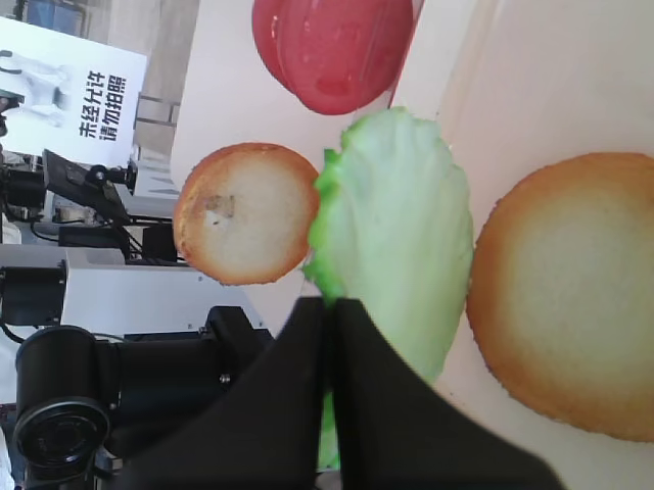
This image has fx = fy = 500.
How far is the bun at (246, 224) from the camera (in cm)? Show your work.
Actual span ≈ 8.9 cm
Edges: (246, 143), (246, 283)
Span in pixels = 283 − 143 = 140 px
Depth = focal length × actual span ÷ span in pixels = 500 × 8.9 ÷ 140 = 31.8 cm
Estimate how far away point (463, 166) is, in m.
0.24
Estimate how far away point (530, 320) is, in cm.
18.6
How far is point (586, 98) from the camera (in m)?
0.19
